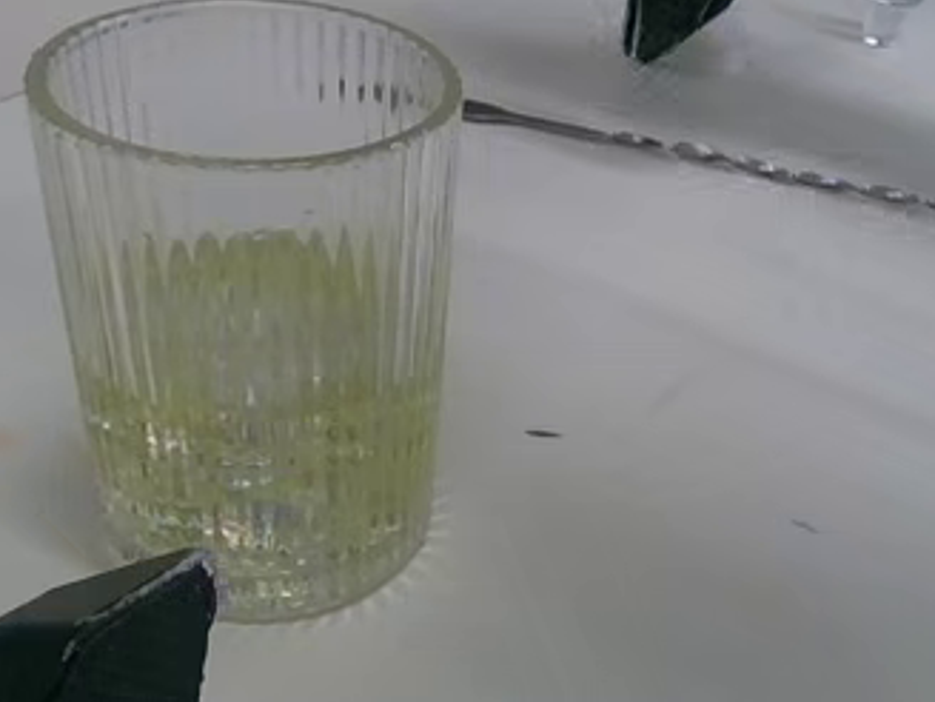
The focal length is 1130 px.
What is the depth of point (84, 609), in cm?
8.0
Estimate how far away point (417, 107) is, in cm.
19.7
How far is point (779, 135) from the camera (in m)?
0.397
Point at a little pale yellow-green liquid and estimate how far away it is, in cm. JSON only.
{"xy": [257, 369], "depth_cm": 18.6}
